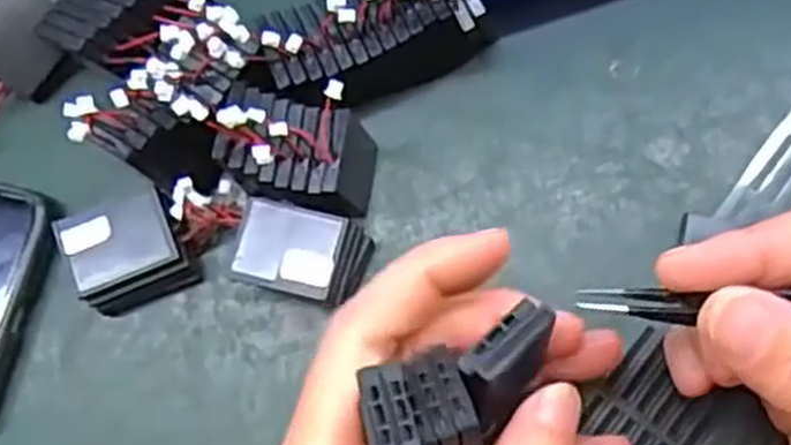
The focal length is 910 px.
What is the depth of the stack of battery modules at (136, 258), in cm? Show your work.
Edge pixels: (75, 286), (181, 243)
Real size: about 3.5 cm
Apparent size = sqrt((181 - 75)^2 + (286 - 243)^2) = 114 px
Depth = focal length * real size / apparent size = 910 * 3.5 / 114 = 27.9 cm
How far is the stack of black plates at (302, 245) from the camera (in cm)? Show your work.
Edge pixels: (237, 232), (365, 271)
Real size: about 4.0 cm
Apparent size = sqrt((365 - 237)^2 + (271 - 232)^2) = 134 px
Depth = focal length * real size / apparent size = 910 * 4.0 / 134 = 27.2 cm
